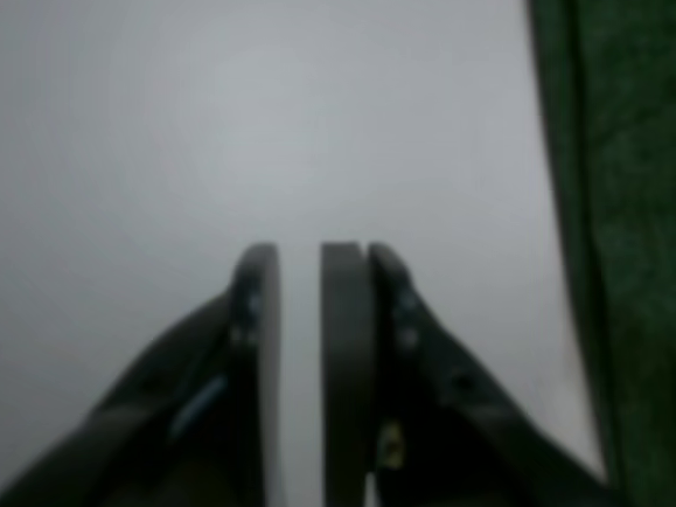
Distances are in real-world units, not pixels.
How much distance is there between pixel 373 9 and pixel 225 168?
0.067 meters

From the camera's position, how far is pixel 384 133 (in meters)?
0.201

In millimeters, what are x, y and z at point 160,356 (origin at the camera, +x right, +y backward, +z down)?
(-25, -86, 14)

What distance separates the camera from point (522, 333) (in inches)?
7.46

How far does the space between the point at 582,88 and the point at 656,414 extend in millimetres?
97

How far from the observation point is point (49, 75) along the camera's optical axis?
22.0 cm

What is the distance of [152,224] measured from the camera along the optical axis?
210 mm

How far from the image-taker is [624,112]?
191 millimetres

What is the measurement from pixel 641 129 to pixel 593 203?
0.082 feet

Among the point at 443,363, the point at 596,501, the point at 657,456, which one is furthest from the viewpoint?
the point at 657,456

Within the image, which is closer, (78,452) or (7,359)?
(78,452)

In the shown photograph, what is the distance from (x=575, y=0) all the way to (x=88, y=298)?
178 mm

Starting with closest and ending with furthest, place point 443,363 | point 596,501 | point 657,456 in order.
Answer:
1. point 596,501
2. point 443,363
3. point 657,456

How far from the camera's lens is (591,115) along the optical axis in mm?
192

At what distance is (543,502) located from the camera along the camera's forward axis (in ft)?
0.203

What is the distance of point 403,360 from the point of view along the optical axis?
0.089 metres

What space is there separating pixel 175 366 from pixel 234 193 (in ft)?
0.423

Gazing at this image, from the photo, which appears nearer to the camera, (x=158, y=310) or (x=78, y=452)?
(x=78, y=452)

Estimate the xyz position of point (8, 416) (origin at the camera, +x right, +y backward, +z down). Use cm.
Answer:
(-11.4, -21.0, 5.6)

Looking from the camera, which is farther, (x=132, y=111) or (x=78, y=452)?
(x=132, y=111)

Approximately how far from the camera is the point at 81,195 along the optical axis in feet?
0.703

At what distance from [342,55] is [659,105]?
94 millimetres

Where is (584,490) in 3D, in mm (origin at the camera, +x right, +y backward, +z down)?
(25, -64, 24)
